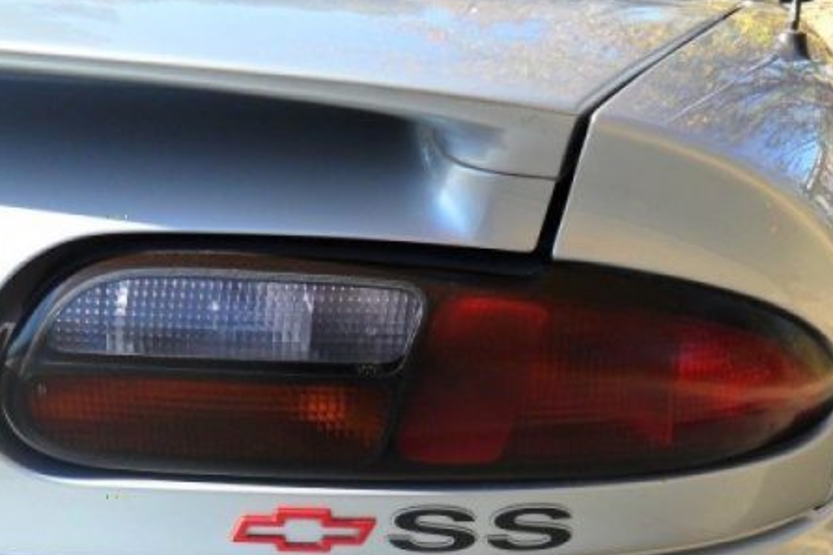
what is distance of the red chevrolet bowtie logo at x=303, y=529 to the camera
42.3 inches
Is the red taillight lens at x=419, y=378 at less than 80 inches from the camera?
yes
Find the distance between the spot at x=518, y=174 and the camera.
40.3 inches
